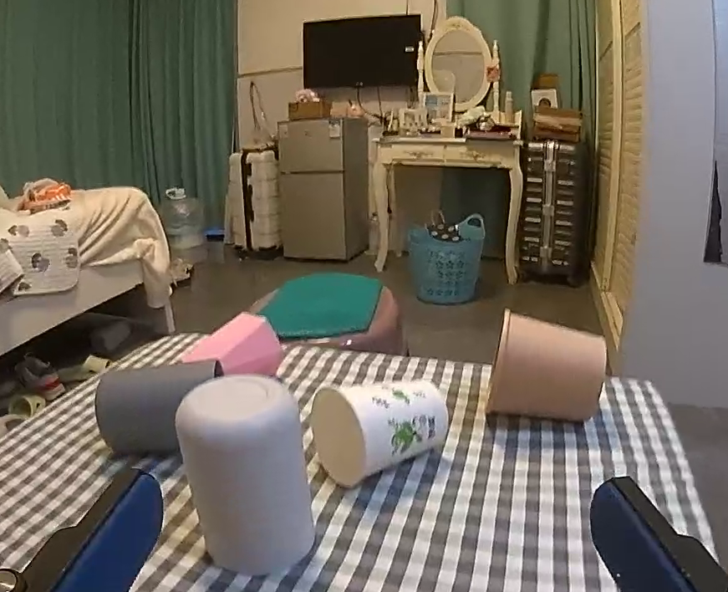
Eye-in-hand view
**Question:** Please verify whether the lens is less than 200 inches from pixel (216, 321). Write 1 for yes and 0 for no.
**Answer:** 1

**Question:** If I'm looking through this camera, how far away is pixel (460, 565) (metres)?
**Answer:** It's about 0.264 metres away.

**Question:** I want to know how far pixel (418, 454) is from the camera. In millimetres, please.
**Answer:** Maybe 375 millimetres.

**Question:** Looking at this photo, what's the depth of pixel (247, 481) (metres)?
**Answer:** It's 0.247 metres away.

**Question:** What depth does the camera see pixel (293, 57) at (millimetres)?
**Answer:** Its depth is about 3020 millimetres.

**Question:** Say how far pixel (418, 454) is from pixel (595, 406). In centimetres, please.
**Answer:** ~14.6 centimetres

